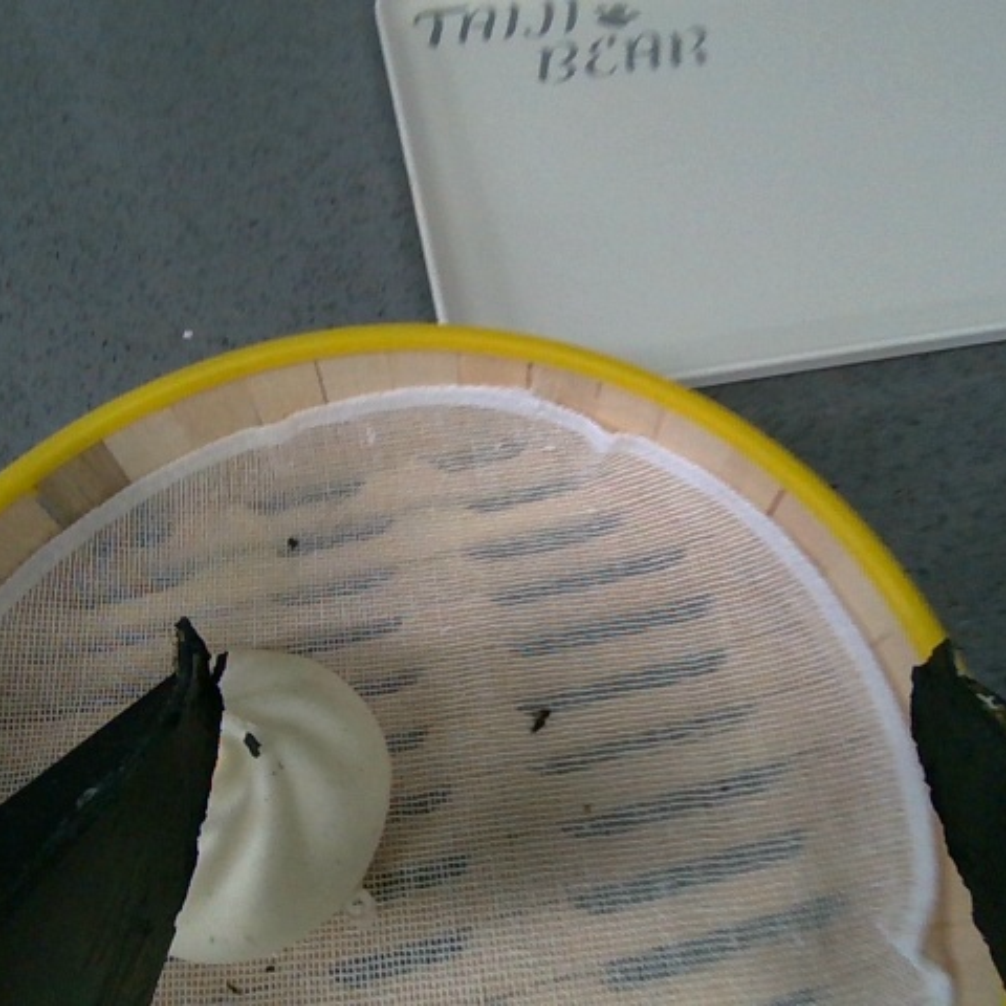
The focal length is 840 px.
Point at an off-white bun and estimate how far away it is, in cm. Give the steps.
Location: (294, 826)
Endpoints: (265, 953), (320, 665)
Size in pixels = √((320 - 265)² + (953 - 665)²) = 293 px
True size ≈ 5.3 cm
Depth = focal length · true size / size in pixels = 840 · 5.3 / 293 = 15.2 cm
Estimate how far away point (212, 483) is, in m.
0.21
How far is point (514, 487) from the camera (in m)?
0.22
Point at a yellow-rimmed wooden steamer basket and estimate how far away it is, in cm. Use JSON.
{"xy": [604, 617], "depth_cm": 20.3}
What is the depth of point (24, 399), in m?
0.28
